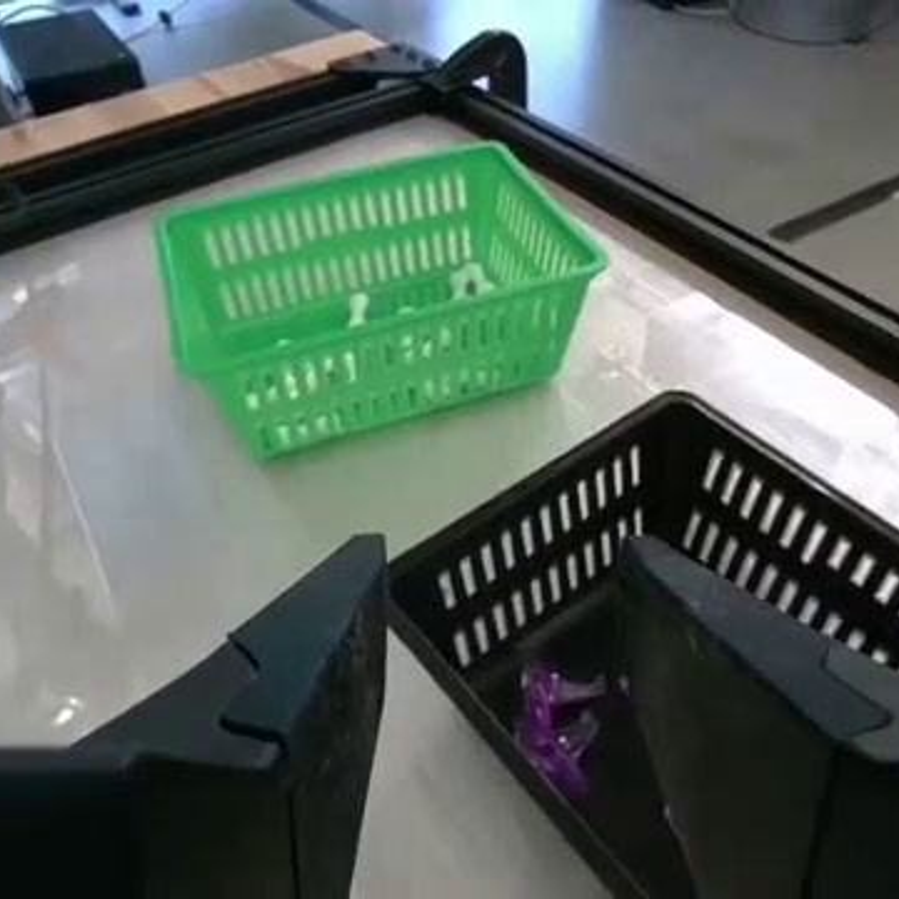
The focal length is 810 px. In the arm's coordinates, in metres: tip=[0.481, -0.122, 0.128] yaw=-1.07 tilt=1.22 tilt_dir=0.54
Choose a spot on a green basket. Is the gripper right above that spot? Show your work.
Green basket: at (380, 233)
Spot straight below the gripper: below the image
Gap right in the image ≈ -0.048 m
Gap up in the image ≈ 0.262 m
Image right, in the arm's axes = (cos(yaw), sin(yaw)) = (cos(-1.07), sin(-1.07)) = (0.480, -0.877)
Image up, in the arm's axes = (-sin(yaw), cos(yaw)) = (0.877, 0.480)
Move = gap right × image right + gap up × image up = -0.048 × (0.480, -0.877) + 0.262 × (0.877, 0.480) = (0.207, 0.168) m
New position = tip + move = (0.481, -0.122) + (0.207, 0.168) = (0.688, 0.046) m
Length of the move = √(0.207² + 0.168²) = 0.267 m
Lined up (within 0.02 m)? 0.267 ≥ 0.02, so no
